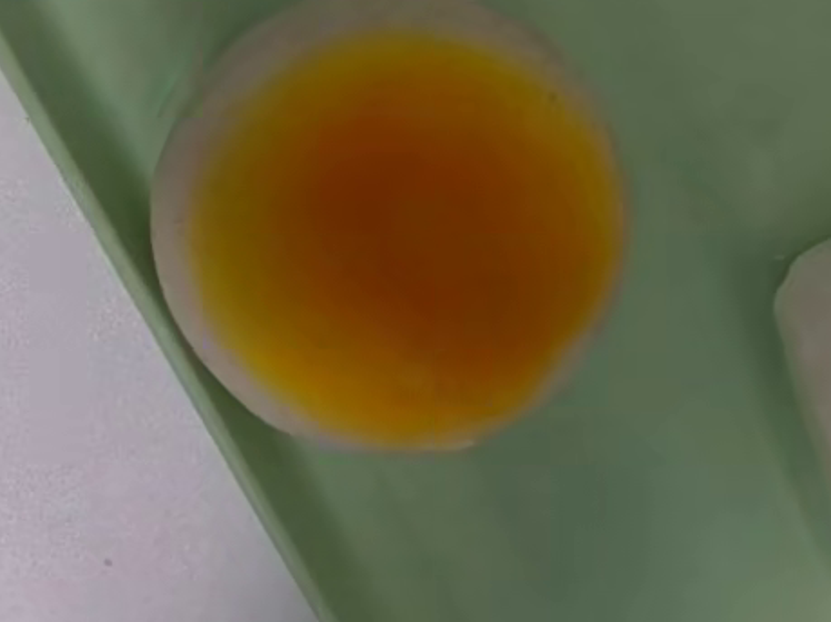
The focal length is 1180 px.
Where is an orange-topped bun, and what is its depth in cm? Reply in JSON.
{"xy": [391, 214], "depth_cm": 14.9}
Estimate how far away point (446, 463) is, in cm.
19.1
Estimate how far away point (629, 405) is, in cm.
18.6
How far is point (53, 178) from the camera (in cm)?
18.8
